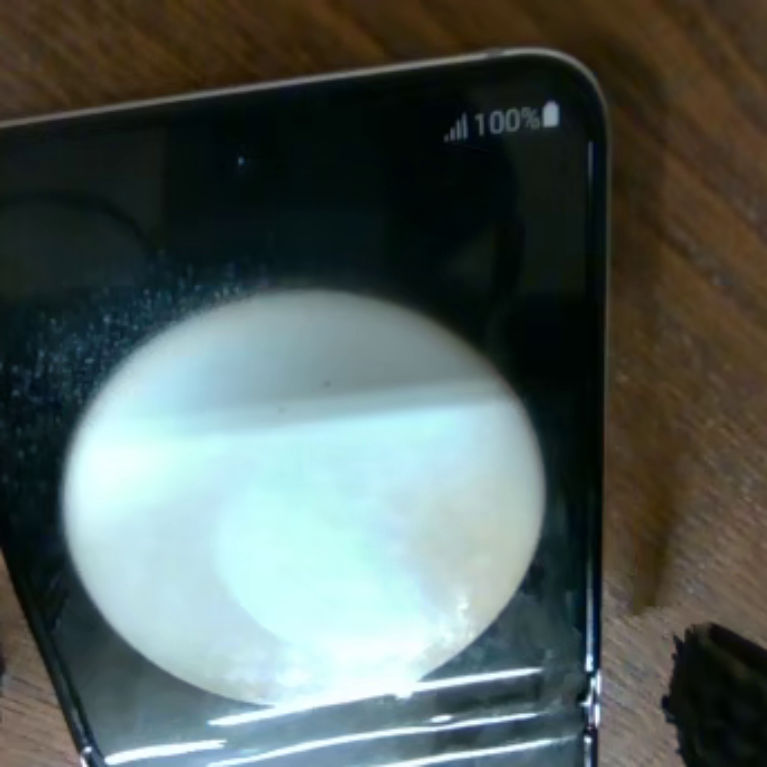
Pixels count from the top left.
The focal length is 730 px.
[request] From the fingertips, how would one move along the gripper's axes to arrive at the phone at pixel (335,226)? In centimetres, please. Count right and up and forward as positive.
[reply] (-0.1, +5.5, +0.6)
